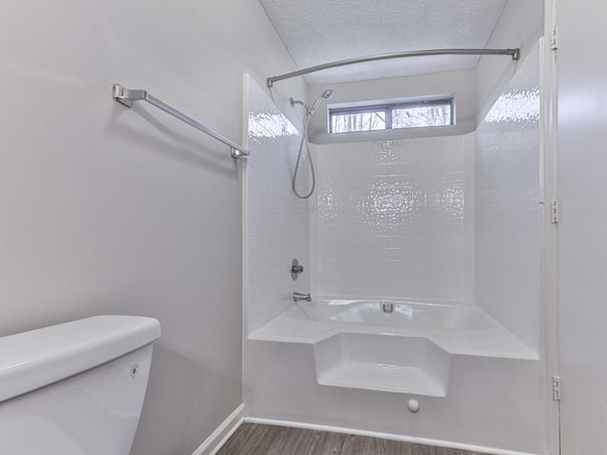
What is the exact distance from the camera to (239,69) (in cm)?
173

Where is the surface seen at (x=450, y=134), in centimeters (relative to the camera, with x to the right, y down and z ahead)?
(133, -83, 278)

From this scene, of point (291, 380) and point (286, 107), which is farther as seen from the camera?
point (286, 107)

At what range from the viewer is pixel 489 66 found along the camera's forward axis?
232cm

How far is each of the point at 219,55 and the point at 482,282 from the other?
7.60 ft

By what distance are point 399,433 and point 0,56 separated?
1.96m

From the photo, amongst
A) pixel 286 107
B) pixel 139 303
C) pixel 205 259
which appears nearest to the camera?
pixel 139 303

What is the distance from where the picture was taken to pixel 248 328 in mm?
1722

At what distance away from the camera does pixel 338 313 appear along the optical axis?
8.29 ft

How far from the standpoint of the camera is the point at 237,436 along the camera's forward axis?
1545 millimetres

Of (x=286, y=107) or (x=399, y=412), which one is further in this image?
(x=286, y=107)

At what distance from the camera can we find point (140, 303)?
3.40 ft

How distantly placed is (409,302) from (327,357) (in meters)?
1.08

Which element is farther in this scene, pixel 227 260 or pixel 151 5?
pixel 227 260

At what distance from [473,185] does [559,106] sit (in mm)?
1319

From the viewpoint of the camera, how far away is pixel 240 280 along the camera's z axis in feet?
5.56

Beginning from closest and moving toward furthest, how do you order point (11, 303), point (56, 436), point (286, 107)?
point (56, 436) < point (11, 303) < point (286, 107)

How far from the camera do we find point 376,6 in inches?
77.9

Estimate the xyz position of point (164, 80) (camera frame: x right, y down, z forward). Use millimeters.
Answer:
(-511, -541, 1167)

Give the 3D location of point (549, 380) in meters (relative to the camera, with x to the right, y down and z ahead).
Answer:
(1.09, 0.68, 1.34)

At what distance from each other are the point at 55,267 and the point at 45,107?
1.29ft

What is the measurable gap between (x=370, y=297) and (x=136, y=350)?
230 centimetres

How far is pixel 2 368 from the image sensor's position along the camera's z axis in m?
0.48
